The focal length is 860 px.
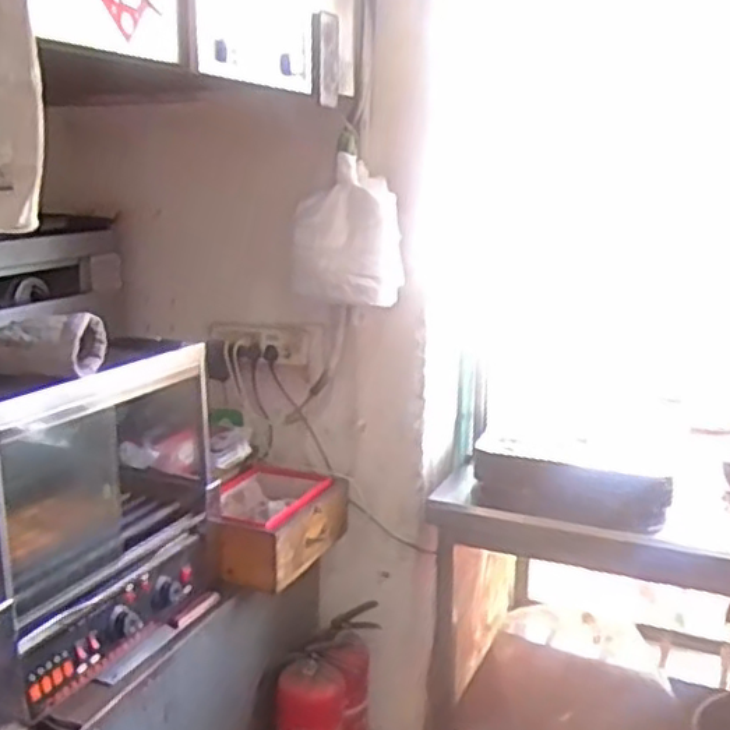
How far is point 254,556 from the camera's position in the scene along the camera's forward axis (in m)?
1.57

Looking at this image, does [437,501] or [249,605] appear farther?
[437,501]

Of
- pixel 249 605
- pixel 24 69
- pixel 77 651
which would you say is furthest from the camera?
pixel 249 605

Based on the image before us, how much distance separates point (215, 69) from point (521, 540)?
48.80 inches

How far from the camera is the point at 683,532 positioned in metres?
1.76

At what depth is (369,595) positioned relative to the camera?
1937 mm

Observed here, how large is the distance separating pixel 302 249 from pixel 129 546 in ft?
2.45

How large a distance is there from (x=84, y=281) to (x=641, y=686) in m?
1.63

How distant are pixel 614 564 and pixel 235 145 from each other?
1.29m

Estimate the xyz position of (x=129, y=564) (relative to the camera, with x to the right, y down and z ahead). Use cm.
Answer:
(-38.8, 32.8, 137.1)

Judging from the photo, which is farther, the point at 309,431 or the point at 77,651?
the point at 309,431

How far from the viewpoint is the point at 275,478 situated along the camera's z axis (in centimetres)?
188.2

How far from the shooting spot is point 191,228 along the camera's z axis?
6.643ft

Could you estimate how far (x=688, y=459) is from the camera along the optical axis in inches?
76.99

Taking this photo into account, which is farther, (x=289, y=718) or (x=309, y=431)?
(x=309, y=431)

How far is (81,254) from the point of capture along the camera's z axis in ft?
6.14

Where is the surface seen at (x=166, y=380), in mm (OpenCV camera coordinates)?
(-331, 26, 1405)

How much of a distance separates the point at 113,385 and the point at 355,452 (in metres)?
0.72

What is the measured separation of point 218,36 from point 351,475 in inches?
38.94

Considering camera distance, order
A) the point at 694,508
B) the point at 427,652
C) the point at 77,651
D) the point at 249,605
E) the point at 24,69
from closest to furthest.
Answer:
the point at 24,69
the point at 77,651
the point at 249,605
the point at 694,508
the point at 427,652

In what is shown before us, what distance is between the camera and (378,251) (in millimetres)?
1731

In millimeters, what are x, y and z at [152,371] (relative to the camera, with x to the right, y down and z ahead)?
(-350, 12, 1391)

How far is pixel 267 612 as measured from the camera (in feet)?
5.58
